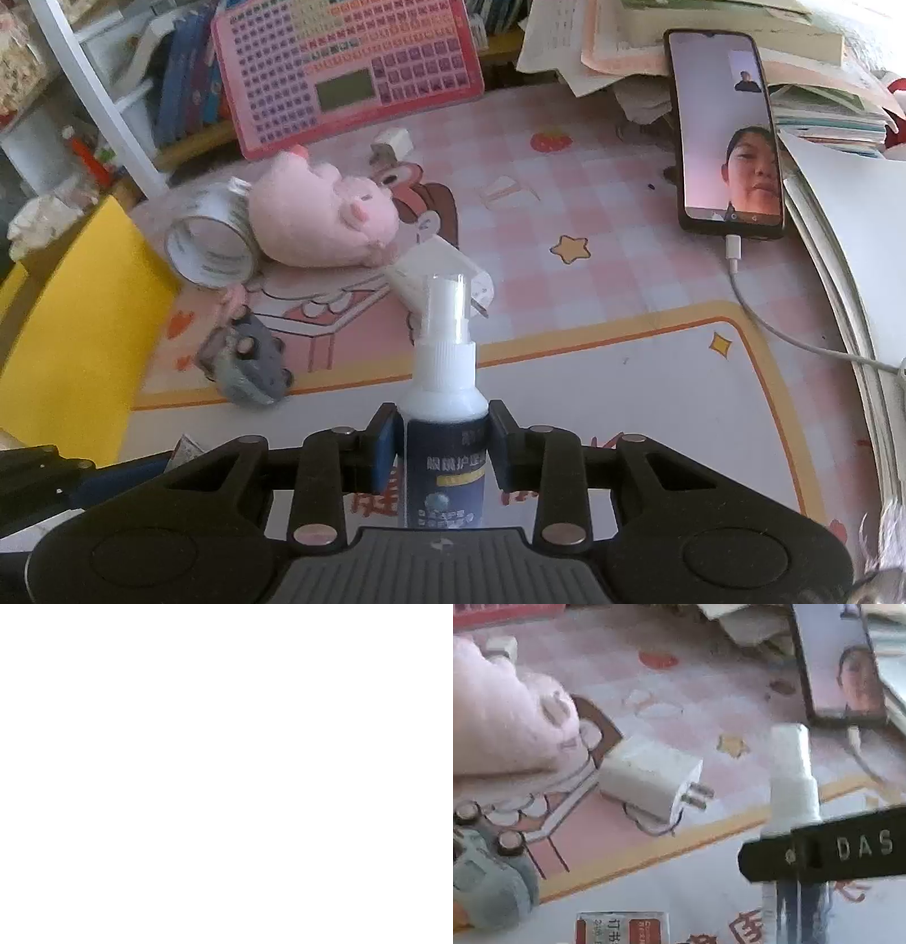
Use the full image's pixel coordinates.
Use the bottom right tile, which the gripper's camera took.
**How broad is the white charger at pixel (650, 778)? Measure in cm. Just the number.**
4.4

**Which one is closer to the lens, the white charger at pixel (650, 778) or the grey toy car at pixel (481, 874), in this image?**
grey toy car

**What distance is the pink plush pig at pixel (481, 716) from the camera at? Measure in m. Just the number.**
0.277

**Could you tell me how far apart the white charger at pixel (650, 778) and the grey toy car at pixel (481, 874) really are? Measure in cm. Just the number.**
12.0

